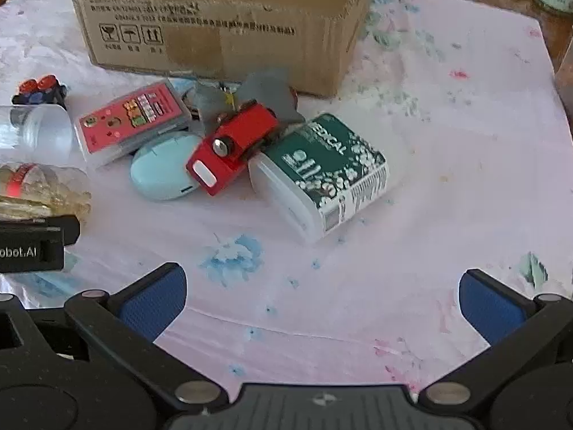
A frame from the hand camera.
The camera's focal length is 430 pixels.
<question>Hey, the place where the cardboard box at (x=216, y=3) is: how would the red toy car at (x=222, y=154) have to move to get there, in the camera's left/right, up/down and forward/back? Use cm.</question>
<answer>2.3 cm to the left, 11.7 cm up, 5.7 cm forward</answer>
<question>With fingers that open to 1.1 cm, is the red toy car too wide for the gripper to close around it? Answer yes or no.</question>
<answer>yes</answer>
